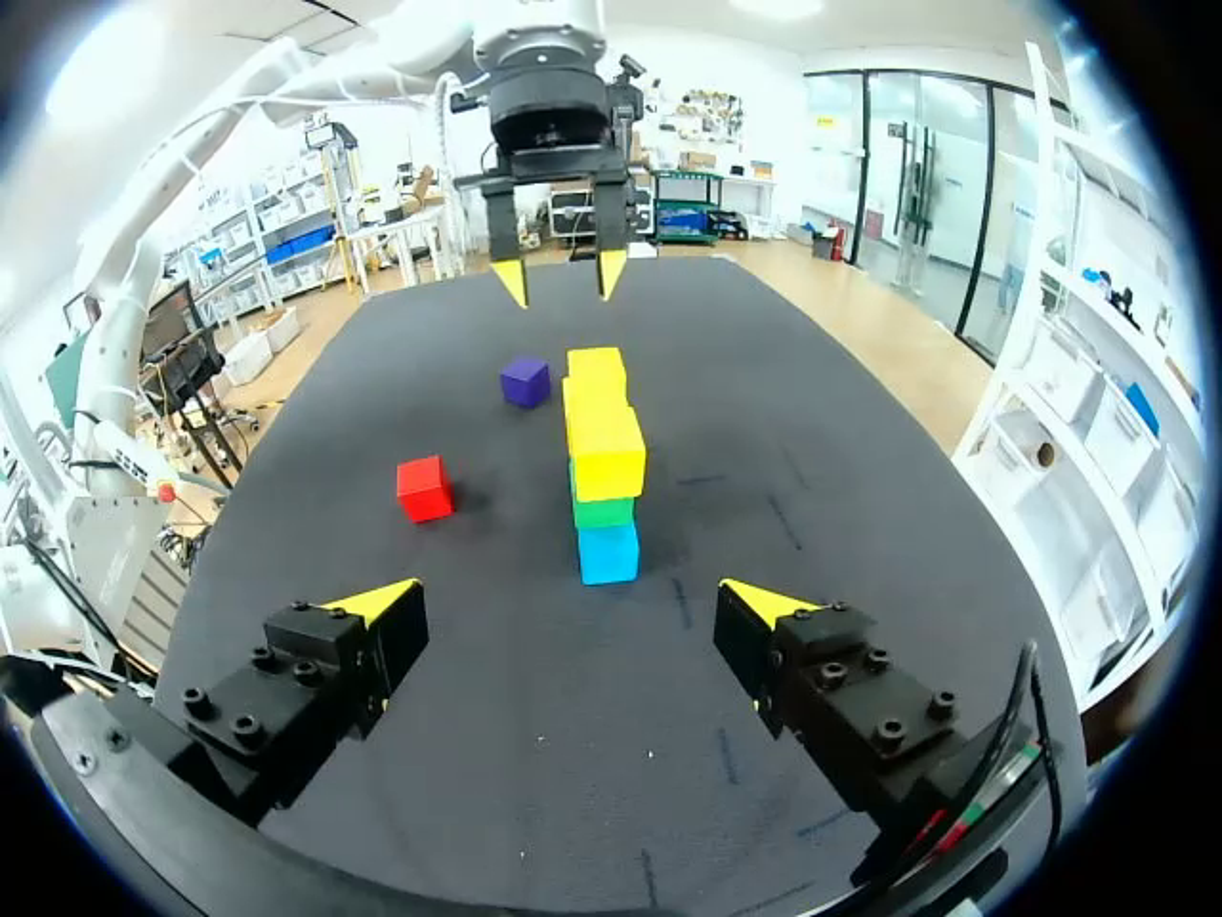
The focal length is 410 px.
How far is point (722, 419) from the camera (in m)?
0.321
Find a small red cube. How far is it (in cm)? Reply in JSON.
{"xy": [426, 495], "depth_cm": 24.0}
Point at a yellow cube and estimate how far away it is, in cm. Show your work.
Pixel: (604, 440)
Endpoints: (603, 409), (613, 499)
Span in the image = sqrt((613 - 603)**2 + (499 - 409)**2) = 91 px
True span ~ 4.1 cm
Depth = focal length * true span / span in the image = 410 * 4.1 / 91 = 18.5 cm
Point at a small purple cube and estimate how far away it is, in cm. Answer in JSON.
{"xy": [524, 381], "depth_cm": 32.4}
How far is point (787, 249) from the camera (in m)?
3.605
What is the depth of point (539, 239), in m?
3.560
